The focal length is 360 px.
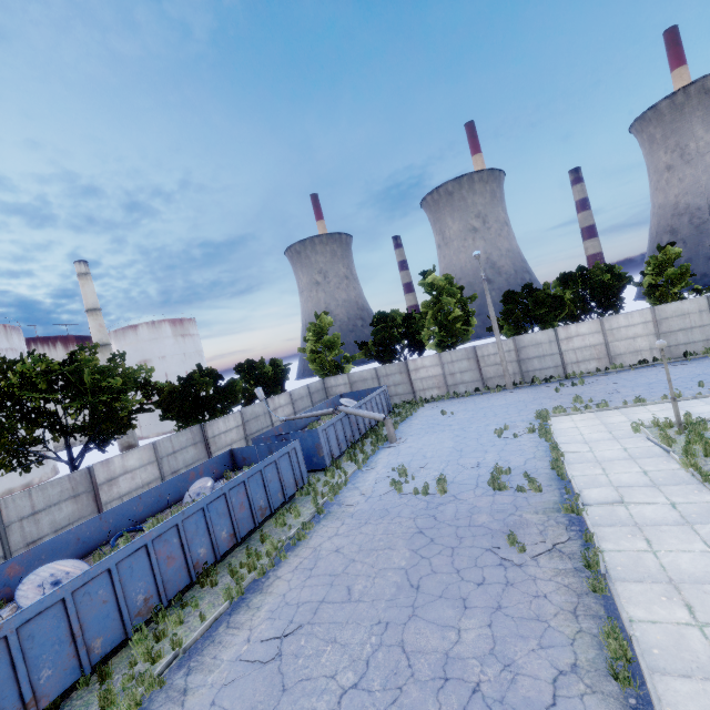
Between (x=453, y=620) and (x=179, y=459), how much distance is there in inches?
639

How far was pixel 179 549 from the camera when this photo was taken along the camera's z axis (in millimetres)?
10508

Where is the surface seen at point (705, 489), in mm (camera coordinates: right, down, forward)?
(9266, 3568, 9398)

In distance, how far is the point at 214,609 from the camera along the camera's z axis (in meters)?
9.47

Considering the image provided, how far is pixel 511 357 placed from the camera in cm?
2750

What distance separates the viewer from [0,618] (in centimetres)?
928

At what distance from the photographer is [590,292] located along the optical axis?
31.2 meters

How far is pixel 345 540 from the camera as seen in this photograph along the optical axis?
37.0 ft

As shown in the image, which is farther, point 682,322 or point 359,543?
point 682,322

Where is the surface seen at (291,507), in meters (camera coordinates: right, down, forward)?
(-2.69, 6.42, 14.95)

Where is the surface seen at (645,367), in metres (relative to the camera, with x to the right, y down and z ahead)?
(19.14, 0.84, 23.42)

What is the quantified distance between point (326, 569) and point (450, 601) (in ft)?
12.3

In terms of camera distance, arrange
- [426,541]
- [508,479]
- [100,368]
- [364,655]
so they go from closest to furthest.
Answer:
[364,655] < [426,541] < [508,479] < [100,368]

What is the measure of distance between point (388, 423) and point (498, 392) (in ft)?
36.3

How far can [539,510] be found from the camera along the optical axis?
33.8 ft

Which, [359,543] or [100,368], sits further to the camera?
[100,368]

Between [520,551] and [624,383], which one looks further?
[624,383]

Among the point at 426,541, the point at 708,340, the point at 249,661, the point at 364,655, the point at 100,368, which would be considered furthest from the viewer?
the point at 708,340

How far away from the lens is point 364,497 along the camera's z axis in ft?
46.4

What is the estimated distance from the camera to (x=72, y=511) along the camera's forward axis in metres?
14.1

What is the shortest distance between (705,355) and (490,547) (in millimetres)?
23395

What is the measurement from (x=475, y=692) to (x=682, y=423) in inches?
536

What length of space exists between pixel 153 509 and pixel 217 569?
477 cm
